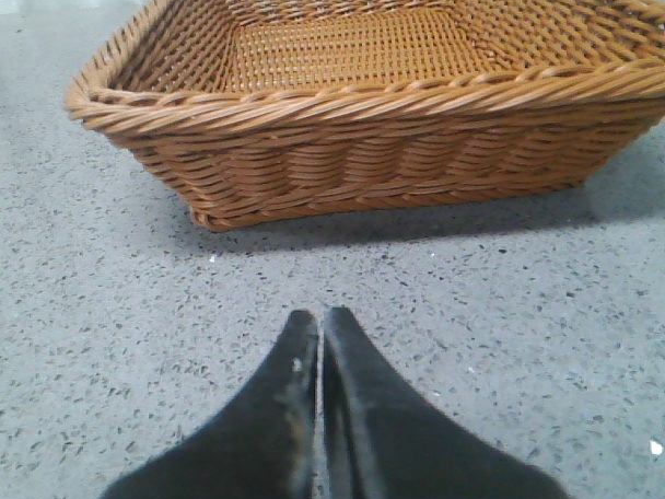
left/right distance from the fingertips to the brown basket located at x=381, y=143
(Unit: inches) right: 1.0
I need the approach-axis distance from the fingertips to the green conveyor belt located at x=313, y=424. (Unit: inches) no green conveyor belt in view
